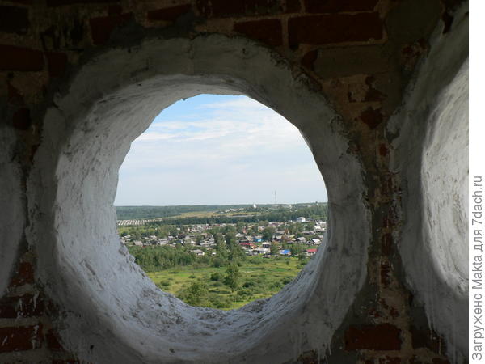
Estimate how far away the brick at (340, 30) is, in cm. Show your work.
Endpoints: (288, 32), (382, 26)
Real size ≈ 27.4 cm
Size in pixels = √((382 − 288)² + (32 − 26)²) = 94 px
Focal length ≈ 500 px
Distance = focal length × real size ÷ size in pixels = 500 × 27.4 ÷ 94 = 145.7 cm
